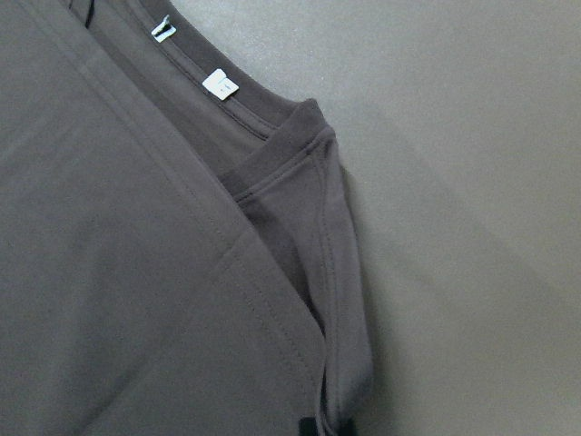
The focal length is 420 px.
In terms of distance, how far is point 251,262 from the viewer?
213mm

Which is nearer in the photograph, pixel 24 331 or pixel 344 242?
pixel 344 242

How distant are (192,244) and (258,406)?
0.088 m

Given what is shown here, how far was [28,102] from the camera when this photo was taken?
0.260 metres

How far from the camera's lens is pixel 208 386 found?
20.8cm

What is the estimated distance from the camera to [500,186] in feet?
0.668

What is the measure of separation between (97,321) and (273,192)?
11.8cm

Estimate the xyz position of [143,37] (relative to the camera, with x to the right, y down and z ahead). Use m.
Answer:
(-0.089, -0.108, 0.253)

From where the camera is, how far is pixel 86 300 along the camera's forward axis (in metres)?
0.230

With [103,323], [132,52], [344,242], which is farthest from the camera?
[132,52]

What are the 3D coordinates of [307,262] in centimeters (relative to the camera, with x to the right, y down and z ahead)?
(0.8, 2.3, 20.5)

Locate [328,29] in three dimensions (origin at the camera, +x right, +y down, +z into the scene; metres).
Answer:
(0.020, -0.105, 0.235)

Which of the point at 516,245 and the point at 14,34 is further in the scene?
the point at 14,34

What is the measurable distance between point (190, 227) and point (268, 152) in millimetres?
59

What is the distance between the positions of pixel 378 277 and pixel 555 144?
0.351ft

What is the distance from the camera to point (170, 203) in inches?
9.12

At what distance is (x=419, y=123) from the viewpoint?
0.216 metres

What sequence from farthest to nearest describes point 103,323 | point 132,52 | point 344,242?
point 132,52 > point 103,323 > point 344,242

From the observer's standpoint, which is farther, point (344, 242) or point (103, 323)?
point (103, 323)

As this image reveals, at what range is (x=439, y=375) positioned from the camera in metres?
0.192

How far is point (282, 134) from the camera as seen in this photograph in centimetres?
22.1

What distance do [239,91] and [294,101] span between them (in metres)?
0.032

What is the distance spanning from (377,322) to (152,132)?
0.161 m
